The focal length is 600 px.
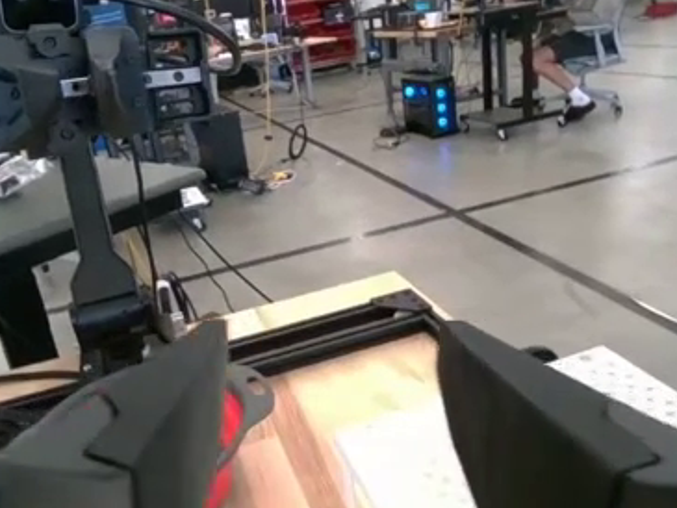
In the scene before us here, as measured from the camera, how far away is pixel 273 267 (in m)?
3.062

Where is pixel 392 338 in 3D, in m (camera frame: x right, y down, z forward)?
(0.065, 0.106, 0.772)

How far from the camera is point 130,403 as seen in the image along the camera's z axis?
0.229 ft

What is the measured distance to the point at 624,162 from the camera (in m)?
3.970

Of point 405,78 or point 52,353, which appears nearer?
point 52,353

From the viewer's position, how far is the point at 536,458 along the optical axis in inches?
3.00

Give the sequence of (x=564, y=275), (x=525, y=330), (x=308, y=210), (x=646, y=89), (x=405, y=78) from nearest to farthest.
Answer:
(x=525, y=330)
(x=564, y=275)
(x=308, y=210)
(x=405, y=78)
(x=646, y=89)

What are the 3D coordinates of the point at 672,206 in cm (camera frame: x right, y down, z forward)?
(170.1, -24.6, 325.2)

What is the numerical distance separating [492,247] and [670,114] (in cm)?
280.9

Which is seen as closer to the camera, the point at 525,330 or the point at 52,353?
the point at 52,353

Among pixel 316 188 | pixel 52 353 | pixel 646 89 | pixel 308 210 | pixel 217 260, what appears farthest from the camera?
pixel 646 89

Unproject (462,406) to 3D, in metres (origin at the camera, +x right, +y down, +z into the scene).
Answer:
(0.019, 0.024, 0.097)

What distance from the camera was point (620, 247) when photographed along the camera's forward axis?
2.894 meters

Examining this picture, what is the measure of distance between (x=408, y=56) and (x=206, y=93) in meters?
5.674

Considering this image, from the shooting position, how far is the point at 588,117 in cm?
508.8

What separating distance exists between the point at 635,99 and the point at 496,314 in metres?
3.908

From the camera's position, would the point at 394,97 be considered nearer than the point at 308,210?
No

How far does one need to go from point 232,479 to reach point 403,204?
322.6cm

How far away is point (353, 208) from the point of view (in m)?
3.741

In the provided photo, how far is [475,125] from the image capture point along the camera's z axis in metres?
5.180

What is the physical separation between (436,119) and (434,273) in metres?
2.384

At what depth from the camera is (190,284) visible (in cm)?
297.4

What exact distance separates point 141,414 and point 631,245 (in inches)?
123.87
